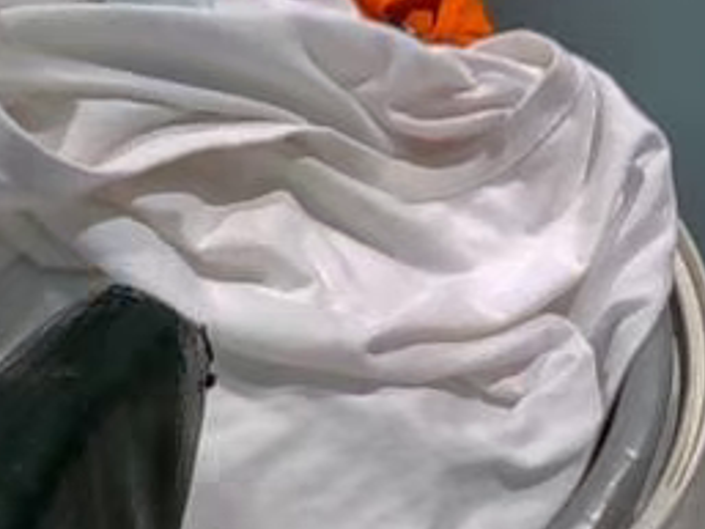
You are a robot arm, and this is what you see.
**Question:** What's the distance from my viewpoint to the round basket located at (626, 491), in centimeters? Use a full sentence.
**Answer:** The distance between the lens and the round basket located at (626, 491) is 32.2 centimetres.

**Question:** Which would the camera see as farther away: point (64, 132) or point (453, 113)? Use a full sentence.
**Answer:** Out of point (64, 132) and point (453, 113), the one further from the camera is point (453, 113).

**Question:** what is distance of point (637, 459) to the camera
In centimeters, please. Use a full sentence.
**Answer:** The estimated depth of point (637, 459) from the camera is 33.0 centimetres.

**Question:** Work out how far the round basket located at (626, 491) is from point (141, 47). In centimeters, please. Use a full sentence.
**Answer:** Taking depth into account, the round basket located at (626, 491) and point (141, 47) are 19.4 centimetres apart.

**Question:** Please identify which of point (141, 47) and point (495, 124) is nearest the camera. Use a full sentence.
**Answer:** Of point (495, 124) and point (141, 47), the one nearer the lens is point (141, 47).

